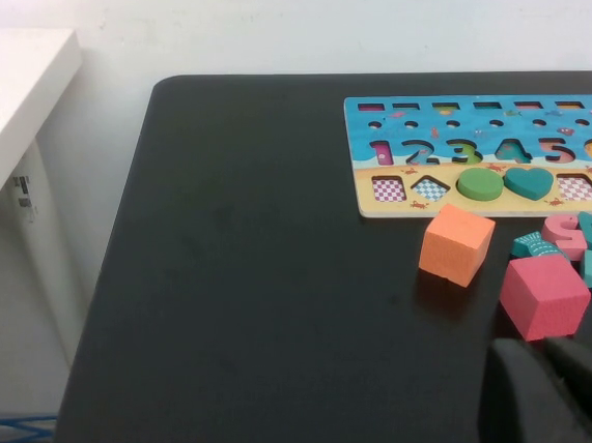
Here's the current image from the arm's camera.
Q: From this vantage point, how far off is the spot at pixel (356, 340)?
A: Depth: 40.0 centimeters.
Q: How far away from the viewer does the spot at pixel (391, 317) sit?
A: 41.6 centimeters, roughly.
Q: Which object has the greater depth, the spot at pixel (432, 19) or the spot at pixel (153, 427)?
A: The spot at pixel (432, 19) is farther.
Q: Camera distance of the spot at pixel (196, 357)?
A: Depth: 38.6 centimeters.
Q: The spot at pixel (196, 357) and the spot at pixel (432, 19): distance?
A: roughly 47.0 centimeters
Q: For this image, determine the depth of the spot at pixel (357, 400).
A: The depth is 36.6 centimeters.
Q: Where along the depth axis is the spot at pixel (167, 354), counting from the camera?
A: The spot at pixel (167, 354) sits about 38.8 centimeters away.
